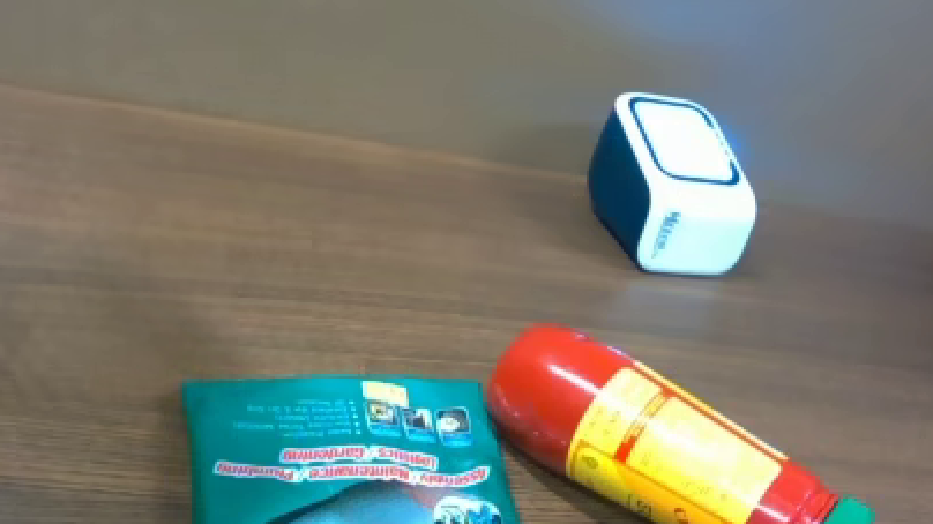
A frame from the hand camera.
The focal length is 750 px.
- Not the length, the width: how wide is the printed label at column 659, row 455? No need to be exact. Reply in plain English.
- I'd say 5 cm.
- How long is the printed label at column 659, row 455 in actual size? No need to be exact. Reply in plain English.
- About 7 cm.
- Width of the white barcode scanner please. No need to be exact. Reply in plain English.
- My estimate is 11 cm.
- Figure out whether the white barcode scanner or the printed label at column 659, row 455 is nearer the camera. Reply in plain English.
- The printed label is closer.
